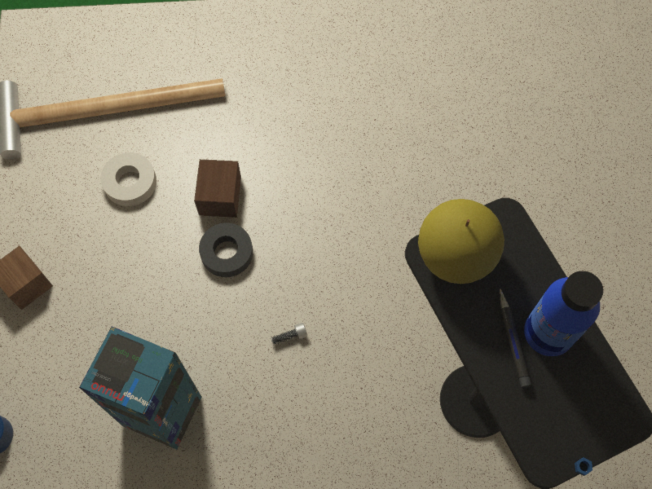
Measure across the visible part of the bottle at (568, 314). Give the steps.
Actual size ~ 4.4 cm
Endpoints: (542, 296), (587, 328)
Size in the image = sqrt((587 - 542)**2 + (328 - 296)**2) = 55 px
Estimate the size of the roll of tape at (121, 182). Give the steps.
Actual size ~ 7.0 cm
Endpoints: (104, 191), (153, 167)
Size in the image = sqrt((153 - 104)**2 + (191 - 167)**2) = 55 px
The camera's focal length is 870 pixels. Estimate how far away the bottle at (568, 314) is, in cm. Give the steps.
Depth = focal length * actual size / size in the image = 870 * 4.4 / 55 = 69.6 cm
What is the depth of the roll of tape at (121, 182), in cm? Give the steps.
Depth = focal length * actual size / size in the image = 870 * 7.0 / 55 = 110.7 cm
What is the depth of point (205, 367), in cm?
107.4
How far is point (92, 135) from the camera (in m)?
1.20
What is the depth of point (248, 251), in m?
1.11
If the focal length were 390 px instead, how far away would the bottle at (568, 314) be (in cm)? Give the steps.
Depth = focal length * actual size / size in the image = 390 * 4.4 / 55 = 31.2 cm
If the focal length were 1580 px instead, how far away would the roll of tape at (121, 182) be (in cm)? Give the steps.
Depth = focal length * actual size / size in the image = 1580 * 7.0 / 55 = 201.1 cm
